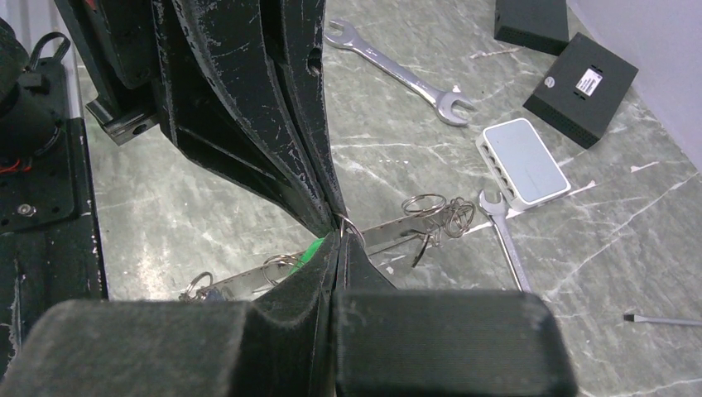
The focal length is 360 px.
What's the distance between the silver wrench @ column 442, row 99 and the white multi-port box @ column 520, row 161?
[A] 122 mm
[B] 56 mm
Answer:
A
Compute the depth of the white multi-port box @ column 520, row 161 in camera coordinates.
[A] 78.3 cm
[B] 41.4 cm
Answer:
B
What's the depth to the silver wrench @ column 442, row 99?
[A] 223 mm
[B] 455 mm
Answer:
B
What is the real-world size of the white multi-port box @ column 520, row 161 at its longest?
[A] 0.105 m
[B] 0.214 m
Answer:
A
